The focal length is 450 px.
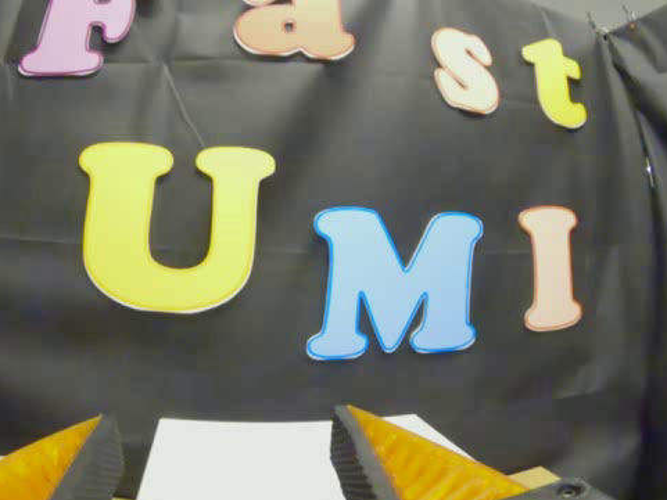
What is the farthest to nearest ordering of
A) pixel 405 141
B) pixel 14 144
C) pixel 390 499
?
pixel 405 141, pixel 14 144, pixel 390 499

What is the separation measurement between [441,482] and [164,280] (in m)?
0.691

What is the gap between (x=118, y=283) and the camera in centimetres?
68.9

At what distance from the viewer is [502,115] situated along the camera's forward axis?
94.5 cm

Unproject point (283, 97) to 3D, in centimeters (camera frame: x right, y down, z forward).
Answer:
(-8.7, -33.5, 81.1)

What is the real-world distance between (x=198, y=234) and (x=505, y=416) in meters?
0.816

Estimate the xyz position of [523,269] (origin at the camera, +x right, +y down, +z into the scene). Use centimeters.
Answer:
(44.0, 5.6, 95.1)

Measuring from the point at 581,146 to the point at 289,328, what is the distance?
0.913 meters

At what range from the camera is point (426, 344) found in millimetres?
884

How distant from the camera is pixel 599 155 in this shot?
3.427 ft

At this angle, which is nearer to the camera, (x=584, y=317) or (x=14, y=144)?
(x=14, y=144)

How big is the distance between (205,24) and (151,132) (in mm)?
307

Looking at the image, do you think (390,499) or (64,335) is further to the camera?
(64,335)

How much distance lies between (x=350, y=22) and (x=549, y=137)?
575 mm

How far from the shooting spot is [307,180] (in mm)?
822

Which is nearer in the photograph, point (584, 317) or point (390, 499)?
point (390, 499)

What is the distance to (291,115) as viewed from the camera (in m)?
0.817

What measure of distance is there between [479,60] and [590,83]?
43.4 centimetres

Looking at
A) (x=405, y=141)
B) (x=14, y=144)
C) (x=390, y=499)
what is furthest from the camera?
(x=405, y=141)

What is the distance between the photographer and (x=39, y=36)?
66.3 centimetres

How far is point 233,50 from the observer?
798 mm

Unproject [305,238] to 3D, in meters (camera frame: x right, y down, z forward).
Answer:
(-0.050, -0.023, 0.810)

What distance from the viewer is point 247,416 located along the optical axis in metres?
0.752
